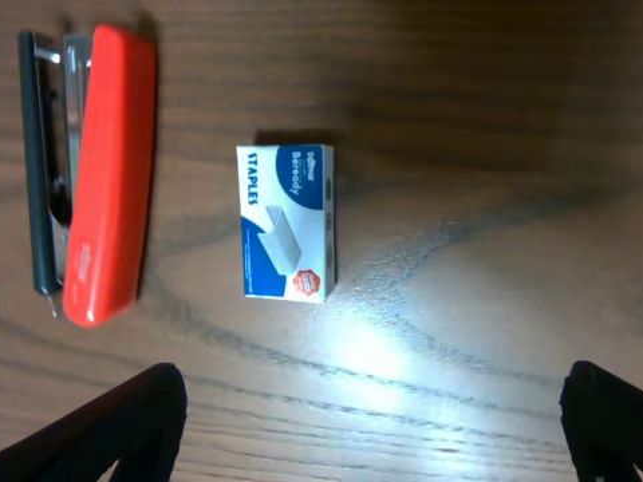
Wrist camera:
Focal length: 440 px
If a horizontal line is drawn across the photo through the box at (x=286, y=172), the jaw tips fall below it.
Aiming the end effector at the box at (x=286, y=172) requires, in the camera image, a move up.
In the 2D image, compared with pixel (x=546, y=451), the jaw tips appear higher.
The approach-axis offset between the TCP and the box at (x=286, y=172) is 64 millimeters.
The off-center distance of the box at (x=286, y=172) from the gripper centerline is 27 millimeters left.
